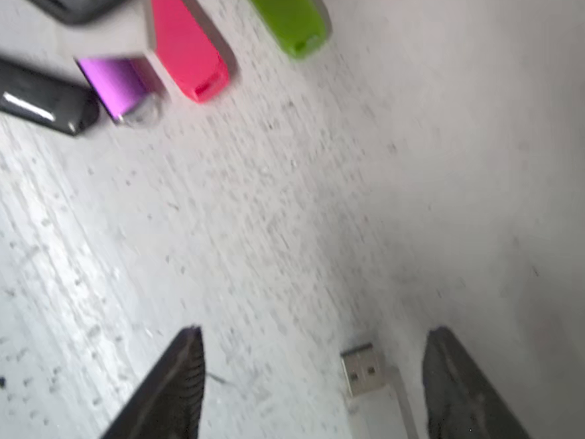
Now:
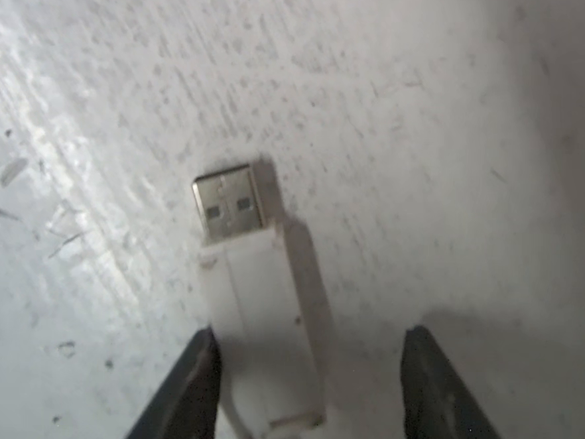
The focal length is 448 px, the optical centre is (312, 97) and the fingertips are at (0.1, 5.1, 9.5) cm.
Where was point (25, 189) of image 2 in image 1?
[240, 366]
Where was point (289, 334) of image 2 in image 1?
out of view
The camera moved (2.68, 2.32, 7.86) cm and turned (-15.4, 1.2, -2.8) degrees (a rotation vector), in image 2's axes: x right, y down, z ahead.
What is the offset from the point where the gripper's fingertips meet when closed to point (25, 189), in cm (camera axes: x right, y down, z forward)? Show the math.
Match in image 1: (240, 366)
Lens distortion: small
Without the rotation = (240, 366) rotated by (15.4, -1.2, 2.8) degrees = (230, 219)
Shift in x = 230 - 25 = 205 px
Pixels from centre = 230 - 312 = -82 px
Depth = (focal length × move right - pixels from centre × move ahead) / shift = (448 × 2.68 - (-82) × 7.86) / 205 = (1200.64 - (-644.52)) / 205 = 1845.16 / 205 = 9.0 cm
Right of the camera ≈ -5.8 cm
Down from the camera ≈ 1.7 cm
From the fingertips = (right, down, depth) - fingertips = (-5.8, 1.7, 9.0) - (0.1, 5.1, 9.5) = (-5.9, -3.4, -0.5) cm
Between the fingers? no
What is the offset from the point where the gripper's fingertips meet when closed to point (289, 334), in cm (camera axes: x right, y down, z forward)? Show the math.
Match in image 1: out of view, so can't triangulate
Depth ≈ 9.4 cm
Right of the camera ≈ -0.5 cm
Down from the camera ≈ 4.6 cm
From the fingertips = (right, down, depth) - fingertips = (-0.5, 4.6, 9.4) - (0.1, 5.1, 9.5) = (-0.6, -0.5, -0.1) cm
Between the fingers? yes
